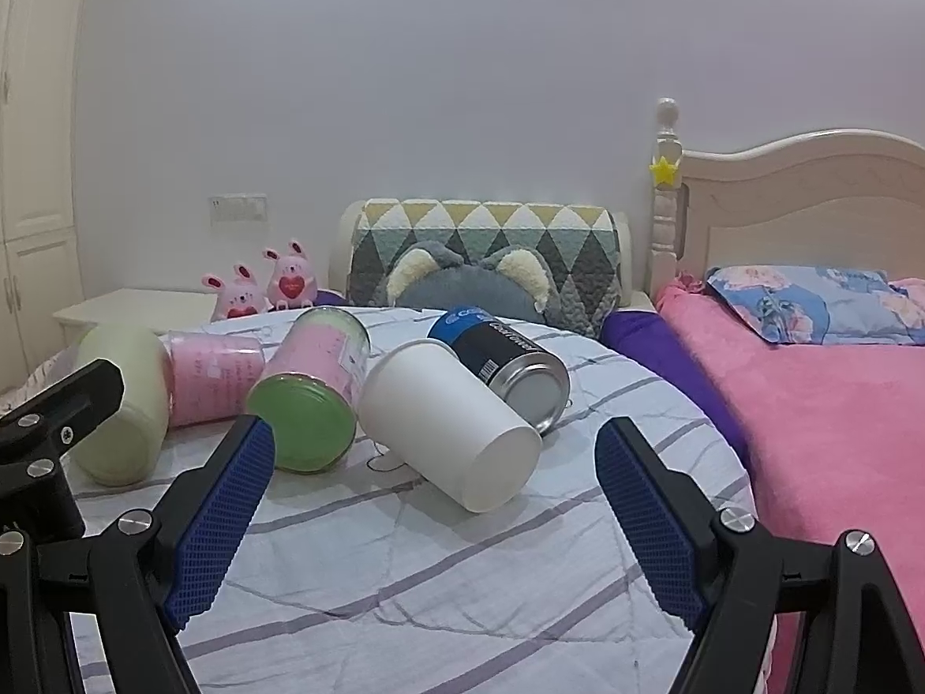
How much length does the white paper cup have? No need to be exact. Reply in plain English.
Physically, the white paper cup is about 0.10 m in length.
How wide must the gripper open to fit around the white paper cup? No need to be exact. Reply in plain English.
The real width of the white paper cup is roughly 0.06 m.
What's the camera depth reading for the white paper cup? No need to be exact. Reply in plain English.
The picture puts the white paper cup at a depth of 0.25 m.
